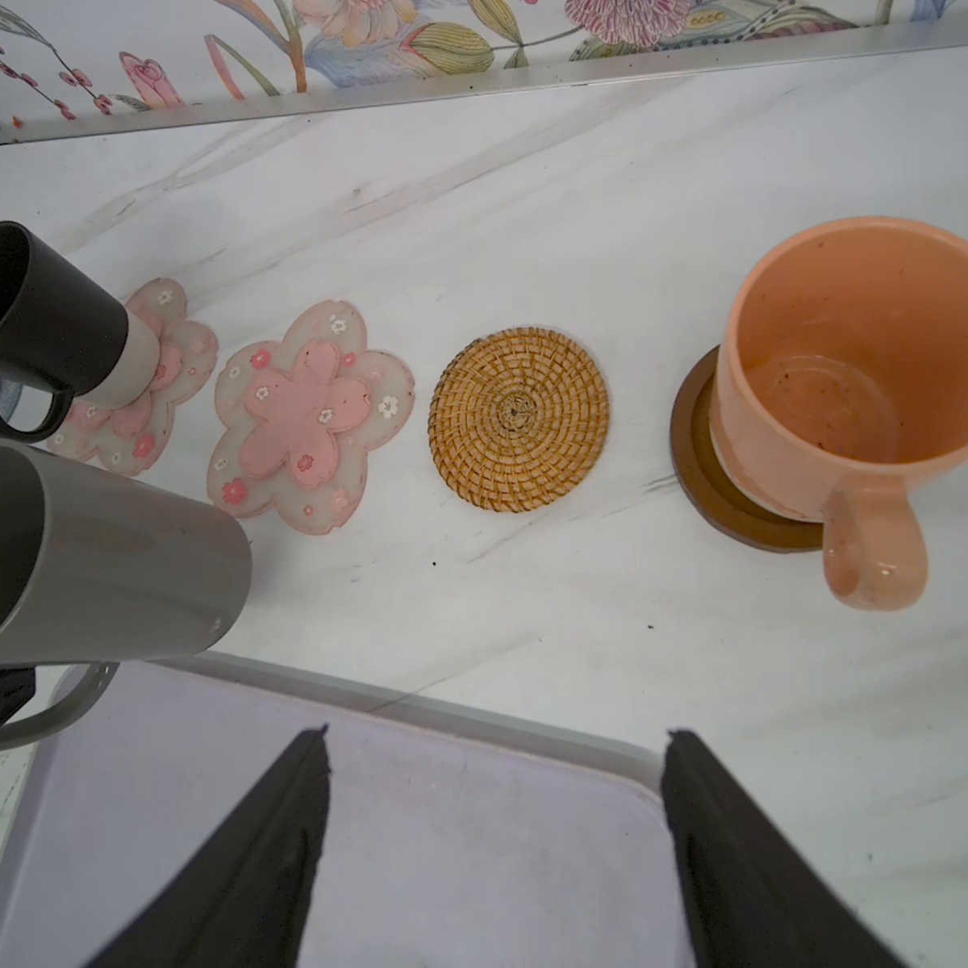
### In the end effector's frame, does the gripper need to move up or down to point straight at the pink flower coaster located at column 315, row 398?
Move down.

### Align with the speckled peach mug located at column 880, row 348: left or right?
My answer: right.

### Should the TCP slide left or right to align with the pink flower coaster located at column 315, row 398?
Left!

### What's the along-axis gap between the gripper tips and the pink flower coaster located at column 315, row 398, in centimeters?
Roughly 27.8 centimeters.

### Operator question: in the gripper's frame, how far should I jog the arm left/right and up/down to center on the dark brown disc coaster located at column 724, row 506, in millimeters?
Go 111 millimeters right and 47 millimeters down.

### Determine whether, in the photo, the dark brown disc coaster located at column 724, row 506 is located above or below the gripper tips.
The dark brown disc coaster located at column 724, row 506 appears above the gripper tips in the photo.

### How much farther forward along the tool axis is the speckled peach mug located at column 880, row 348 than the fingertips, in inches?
6.8 inches in the pointing direction.

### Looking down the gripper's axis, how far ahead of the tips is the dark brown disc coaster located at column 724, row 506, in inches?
6.5 inches.

